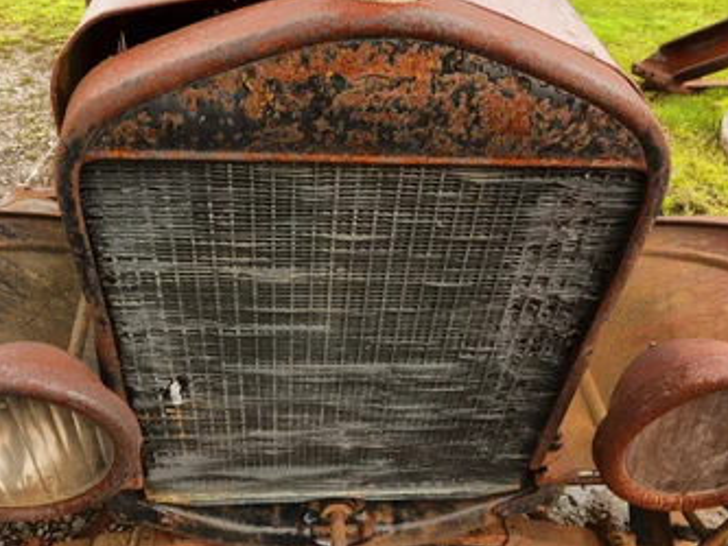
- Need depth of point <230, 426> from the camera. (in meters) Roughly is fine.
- approximately 0.97 meters
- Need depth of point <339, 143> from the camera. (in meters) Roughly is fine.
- approximately 0.74 meters
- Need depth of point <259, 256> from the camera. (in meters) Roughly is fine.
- approximately 0.82 meters
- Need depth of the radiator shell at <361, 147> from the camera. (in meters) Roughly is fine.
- approximately 0.74 meters
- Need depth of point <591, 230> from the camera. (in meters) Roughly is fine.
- approximately 0.82 meters
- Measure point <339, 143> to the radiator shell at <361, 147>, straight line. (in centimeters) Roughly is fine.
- approximately 2 centimeters
